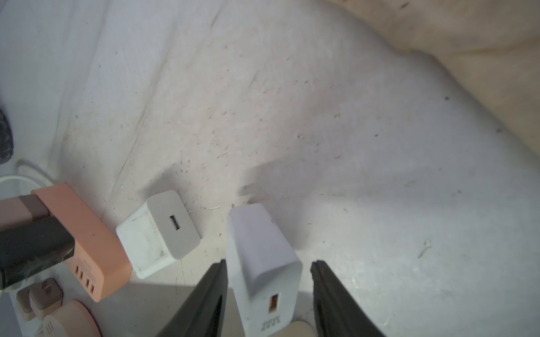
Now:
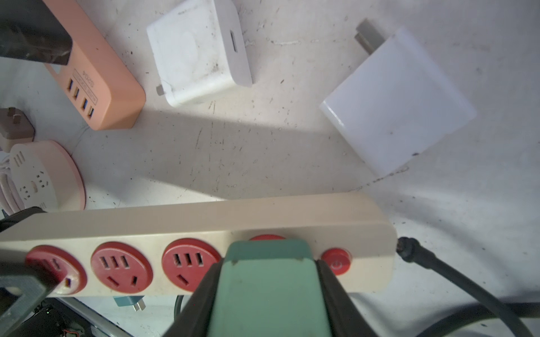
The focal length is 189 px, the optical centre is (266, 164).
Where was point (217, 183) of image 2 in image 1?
hidden
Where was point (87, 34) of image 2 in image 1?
[86, 225]
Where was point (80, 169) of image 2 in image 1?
[98, 321]
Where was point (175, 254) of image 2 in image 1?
out of view
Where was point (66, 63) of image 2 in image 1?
[72, 255]
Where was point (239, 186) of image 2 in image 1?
hidden
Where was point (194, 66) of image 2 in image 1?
[149, 253]
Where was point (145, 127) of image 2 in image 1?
[137, 280]
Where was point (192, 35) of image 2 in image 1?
[143, 233]
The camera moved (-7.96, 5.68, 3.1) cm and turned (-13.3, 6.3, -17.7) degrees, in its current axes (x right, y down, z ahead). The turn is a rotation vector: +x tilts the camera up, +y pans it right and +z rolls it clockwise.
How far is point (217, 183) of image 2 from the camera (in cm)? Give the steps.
In image 1: hidden, so can't triangulate
Depth by eye ≈ 17.6 cm
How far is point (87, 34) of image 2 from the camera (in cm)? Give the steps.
In image 1: (86, 225)
Lens distortion: small, but non-square pixels can throw off triangulation
Depth by eye ≈ 17.1 cm
